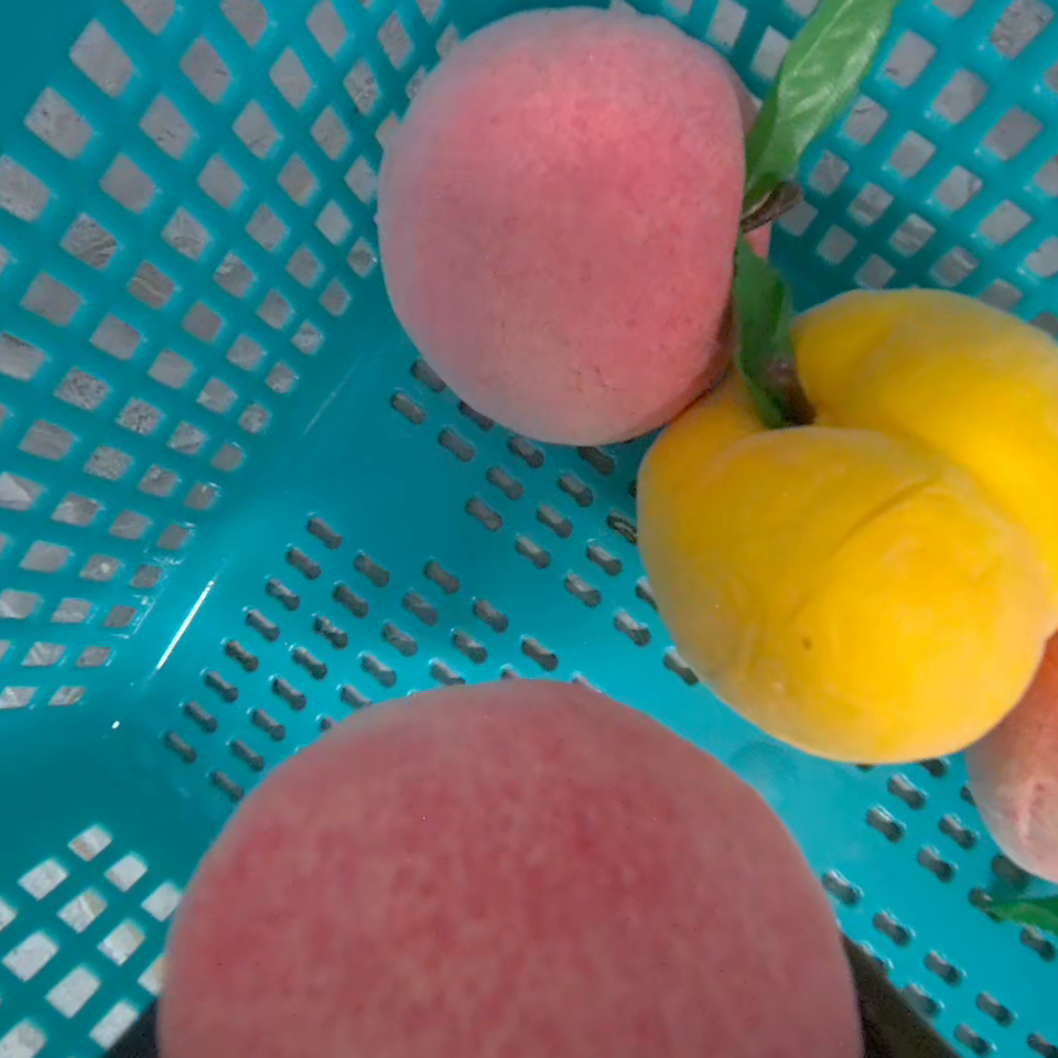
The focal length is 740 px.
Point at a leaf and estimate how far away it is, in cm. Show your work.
Position in the image: (835, 47)
Endpoints: (789, 50), (859, 88)
Size in the image = √((859 − 789)² + (88 − 50)²) = 80 px
Real size ≈ 1.4 cm
Depth = focal length × real size / size in the image = 740 × 1.4 / 80 = 12.9 cm
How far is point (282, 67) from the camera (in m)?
0.132
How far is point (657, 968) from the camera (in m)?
0.063
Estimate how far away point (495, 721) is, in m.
0.076
